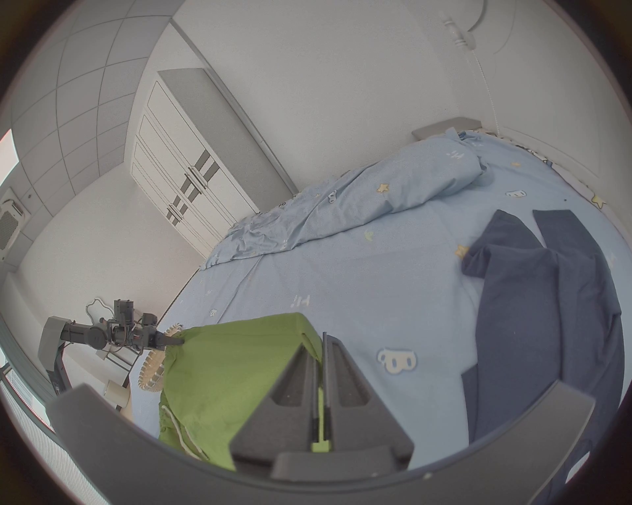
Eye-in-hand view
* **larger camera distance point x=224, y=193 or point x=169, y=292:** Point x=169, y=292
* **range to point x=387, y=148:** 1126 mm
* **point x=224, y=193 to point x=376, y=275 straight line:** 1382 mm
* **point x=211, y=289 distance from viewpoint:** 737 mm
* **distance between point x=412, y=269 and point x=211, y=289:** 830 mm
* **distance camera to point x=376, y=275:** 308 mm
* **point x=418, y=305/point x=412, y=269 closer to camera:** Point x=418, y=305
